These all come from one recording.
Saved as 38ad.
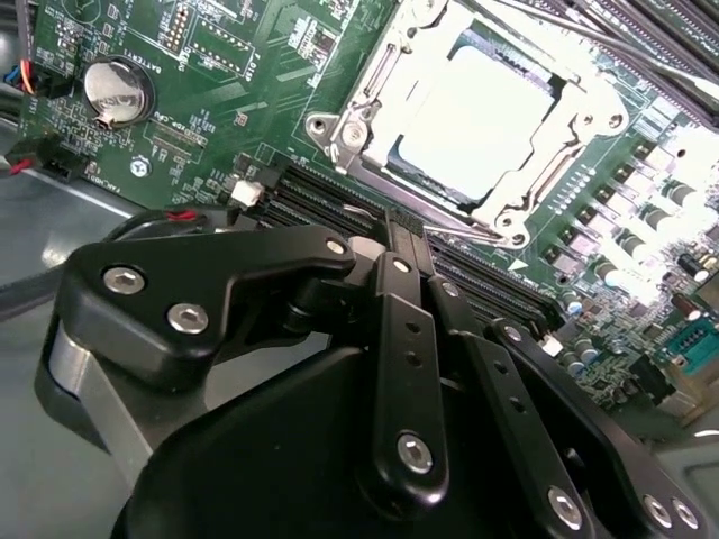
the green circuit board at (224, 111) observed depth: 16.0cm
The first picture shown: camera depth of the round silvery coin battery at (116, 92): 15.0cm
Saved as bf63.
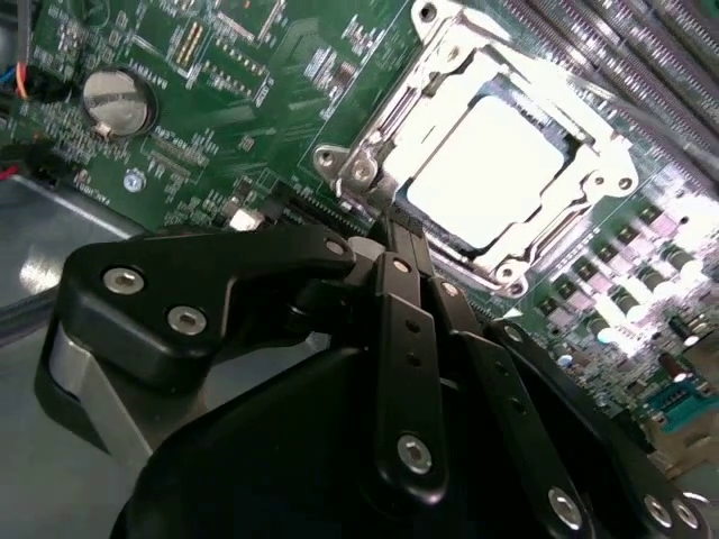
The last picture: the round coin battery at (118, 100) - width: 2.3cm
